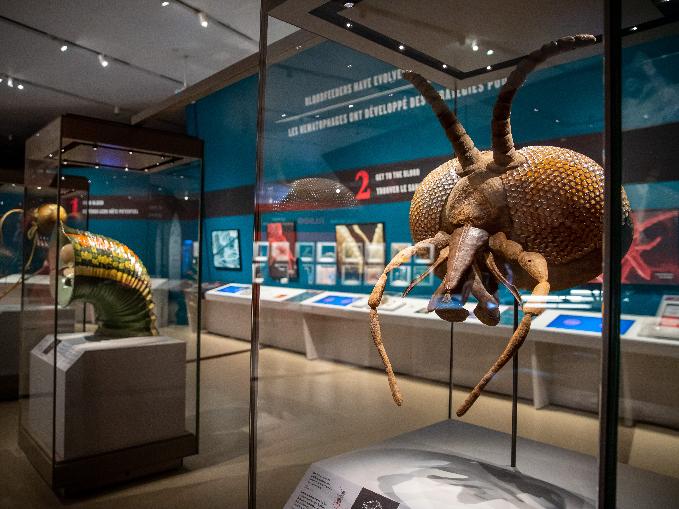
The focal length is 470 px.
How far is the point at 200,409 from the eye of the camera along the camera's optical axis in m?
3.25

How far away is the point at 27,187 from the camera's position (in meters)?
2.72

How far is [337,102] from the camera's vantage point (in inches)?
54.9

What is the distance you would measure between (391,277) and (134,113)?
15.1ft

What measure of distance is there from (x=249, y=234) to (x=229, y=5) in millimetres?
1756

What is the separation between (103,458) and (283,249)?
1.53 metres

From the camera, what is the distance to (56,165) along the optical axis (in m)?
2.25

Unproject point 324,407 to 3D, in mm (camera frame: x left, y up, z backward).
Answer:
(62, -637, -1942)

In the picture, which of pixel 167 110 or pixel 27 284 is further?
pixel 167 110

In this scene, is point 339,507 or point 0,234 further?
point 0,234

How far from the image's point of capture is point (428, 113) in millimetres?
1265

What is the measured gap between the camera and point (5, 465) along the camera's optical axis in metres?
2.38

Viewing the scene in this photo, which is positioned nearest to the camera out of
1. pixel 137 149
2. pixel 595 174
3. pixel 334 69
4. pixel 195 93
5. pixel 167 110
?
pixel 595 174

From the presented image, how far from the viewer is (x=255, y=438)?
4.49ft

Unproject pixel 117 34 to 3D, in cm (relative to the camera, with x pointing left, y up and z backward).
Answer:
(174, 172, -363)

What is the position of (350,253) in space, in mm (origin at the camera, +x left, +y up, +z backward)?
(-33, 4, -1435)

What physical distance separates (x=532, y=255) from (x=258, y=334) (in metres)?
0.89

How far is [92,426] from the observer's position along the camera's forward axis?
2.19 m

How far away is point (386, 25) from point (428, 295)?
0.70m

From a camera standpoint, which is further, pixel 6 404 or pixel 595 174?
pixel 6 404

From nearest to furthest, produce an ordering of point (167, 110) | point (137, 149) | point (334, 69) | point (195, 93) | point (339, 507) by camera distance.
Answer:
1. point (339, 507)
2. point (334, 69)
3. point (137, 149)
4. point (195, 93)
5. point (167, 110)

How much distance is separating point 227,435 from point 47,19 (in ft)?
9.63

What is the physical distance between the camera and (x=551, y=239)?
0.80 m
